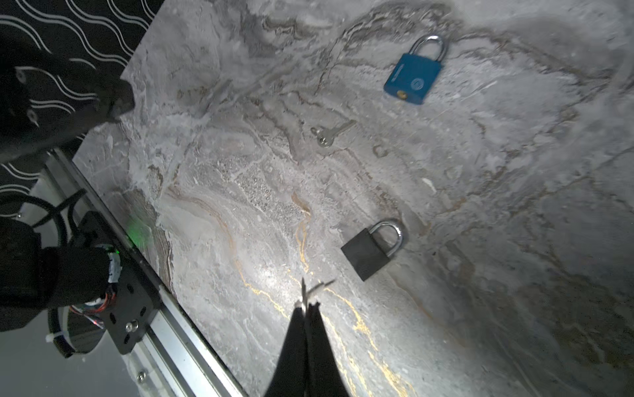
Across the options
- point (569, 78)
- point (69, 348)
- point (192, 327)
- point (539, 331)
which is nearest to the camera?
point (539, 331)

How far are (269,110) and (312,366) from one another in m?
0.249

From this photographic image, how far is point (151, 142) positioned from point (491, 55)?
417 mm

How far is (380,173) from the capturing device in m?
0.206

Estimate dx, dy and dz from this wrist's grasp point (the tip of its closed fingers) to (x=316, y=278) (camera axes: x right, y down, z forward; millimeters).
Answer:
(11, 24, 113)

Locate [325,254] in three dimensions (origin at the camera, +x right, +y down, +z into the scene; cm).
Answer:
(1.9, 5.4, 20.9)

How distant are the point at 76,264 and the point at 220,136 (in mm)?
206

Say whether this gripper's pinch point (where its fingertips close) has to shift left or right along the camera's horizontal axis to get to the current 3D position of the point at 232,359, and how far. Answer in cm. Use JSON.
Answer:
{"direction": "left", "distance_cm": 7.1}

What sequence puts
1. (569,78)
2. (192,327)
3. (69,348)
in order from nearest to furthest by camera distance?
1. (569,78)
2. (192,327)
3. (69,348)

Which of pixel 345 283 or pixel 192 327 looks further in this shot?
pixel 192 327

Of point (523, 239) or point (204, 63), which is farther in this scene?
point (204, 63)

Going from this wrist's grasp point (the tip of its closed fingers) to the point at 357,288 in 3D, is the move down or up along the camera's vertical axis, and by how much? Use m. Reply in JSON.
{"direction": "down", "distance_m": 0.027}

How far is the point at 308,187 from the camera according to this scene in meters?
0.228

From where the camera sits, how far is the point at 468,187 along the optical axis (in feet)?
0.589

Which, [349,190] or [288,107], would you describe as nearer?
[349,190]

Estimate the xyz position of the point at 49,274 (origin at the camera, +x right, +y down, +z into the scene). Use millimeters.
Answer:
(-263, 79, 228)

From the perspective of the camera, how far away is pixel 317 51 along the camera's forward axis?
25.8 centimetres

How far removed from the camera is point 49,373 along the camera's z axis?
29.4 centimetres

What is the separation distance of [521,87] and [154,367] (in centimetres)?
43.3

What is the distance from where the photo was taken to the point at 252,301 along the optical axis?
0.224 m

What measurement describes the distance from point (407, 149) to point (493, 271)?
0.110m

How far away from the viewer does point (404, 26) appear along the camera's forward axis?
227 mm

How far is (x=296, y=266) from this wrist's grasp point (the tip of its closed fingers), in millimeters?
123

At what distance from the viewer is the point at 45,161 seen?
16.40 inches

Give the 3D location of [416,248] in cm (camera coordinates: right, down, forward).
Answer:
(9.2, 4.3, 18.4)

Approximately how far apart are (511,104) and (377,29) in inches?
5.68

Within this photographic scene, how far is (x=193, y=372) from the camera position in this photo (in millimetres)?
228
